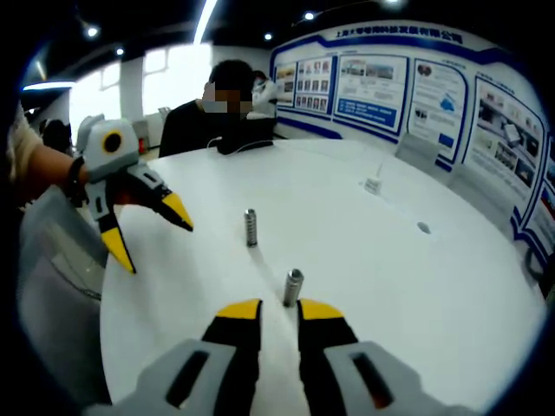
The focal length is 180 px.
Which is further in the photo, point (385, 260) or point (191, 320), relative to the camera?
point (385, 260)

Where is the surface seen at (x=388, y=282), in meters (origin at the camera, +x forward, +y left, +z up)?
(0.207, -0.148, -0.094)

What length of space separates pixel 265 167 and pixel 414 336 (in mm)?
501

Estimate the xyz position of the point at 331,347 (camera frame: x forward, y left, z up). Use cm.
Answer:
(5.7, -2.0, -5.3)

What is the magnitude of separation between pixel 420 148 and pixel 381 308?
1878 millimetres

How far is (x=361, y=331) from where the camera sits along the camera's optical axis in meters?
0.154

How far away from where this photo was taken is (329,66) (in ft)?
6.981

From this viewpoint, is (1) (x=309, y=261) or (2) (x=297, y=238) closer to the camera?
(1) (x=309, y=261)

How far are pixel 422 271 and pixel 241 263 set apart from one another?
282mm

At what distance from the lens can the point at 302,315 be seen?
0.284 feet

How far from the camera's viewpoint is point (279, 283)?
206 mm

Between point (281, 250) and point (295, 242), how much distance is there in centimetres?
2.8

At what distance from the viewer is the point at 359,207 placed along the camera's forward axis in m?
0.358

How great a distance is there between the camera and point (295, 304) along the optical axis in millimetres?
183

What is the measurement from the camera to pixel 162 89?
279.7 cm

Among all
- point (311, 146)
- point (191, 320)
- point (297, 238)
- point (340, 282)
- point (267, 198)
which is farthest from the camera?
point (311, 146)

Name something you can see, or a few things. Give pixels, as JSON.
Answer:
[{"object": "seated person", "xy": [221, 113]}]

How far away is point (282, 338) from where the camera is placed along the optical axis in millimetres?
151
